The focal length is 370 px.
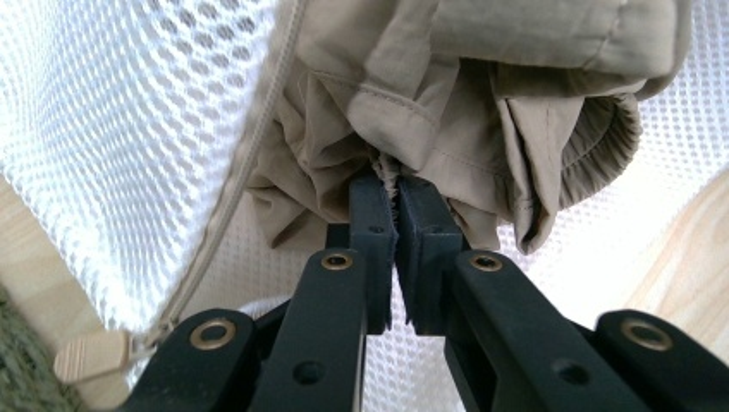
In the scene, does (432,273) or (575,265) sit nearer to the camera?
(432,273)

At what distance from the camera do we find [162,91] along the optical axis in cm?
8.3

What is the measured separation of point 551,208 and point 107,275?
122 millimetres

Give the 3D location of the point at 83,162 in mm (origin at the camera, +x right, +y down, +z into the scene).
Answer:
(-80, -12, 105)

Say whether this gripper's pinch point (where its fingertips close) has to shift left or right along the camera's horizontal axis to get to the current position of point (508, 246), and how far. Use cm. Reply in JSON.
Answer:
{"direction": "right", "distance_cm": 5.1}

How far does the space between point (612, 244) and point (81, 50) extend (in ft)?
0.668

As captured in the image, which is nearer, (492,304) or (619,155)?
(492,304)

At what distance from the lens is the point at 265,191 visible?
0.438 feet

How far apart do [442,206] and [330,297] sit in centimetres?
3.9

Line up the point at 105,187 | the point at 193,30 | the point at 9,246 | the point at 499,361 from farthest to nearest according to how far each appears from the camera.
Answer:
the point at 9,246 > the point at 105,187 > the point at 193,30 > the point at 499,361

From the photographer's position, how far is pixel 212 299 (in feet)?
0.481

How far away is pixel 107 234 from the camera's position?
0.101 meters

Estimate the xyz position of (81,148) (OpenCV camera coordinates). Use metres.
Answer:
(-0.080, -0.016, 0.105)

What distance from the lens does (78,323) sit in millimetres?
142

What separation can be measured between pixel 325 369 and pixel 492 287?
3.2 cm

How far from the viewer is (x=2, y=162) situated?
0.435 ft

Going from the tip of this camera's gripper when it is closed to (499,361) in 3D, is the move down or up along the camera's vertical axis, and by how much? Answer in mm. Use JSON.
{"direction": "down", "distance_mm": 21}

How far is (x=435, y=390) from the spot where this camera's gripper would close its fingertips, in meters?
0.077

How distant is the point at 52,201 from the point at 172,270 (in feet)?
0.193

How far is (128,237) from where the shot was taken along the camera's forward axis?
0.097 metres

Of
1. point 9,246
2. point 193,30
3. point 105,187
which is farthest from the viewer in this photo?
point 9,246

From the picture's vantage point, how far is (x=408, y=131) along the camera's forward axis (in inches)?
3.53

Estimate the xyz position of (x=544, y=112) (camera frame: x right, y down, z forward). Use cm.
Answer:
(4.5, -2.4, 9.4)

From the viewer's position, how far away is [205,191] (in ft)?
0.269

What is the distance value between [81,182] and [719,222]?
0.263m

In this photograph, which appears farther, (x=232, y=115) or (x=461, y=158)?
(x=461, y=158)

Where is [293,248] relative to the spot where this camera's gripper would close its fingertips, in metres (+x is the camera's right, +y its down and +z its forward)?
(-0.039, 0.015, 0.040)
